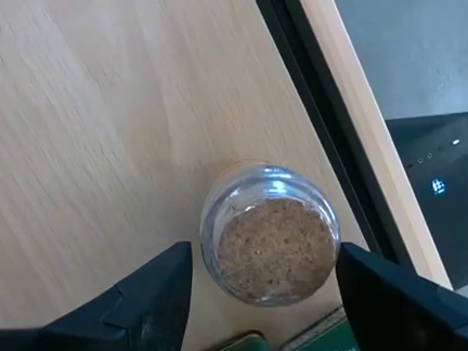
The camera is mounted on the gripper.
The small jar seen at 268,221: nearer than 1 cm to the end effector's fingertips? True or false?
False.

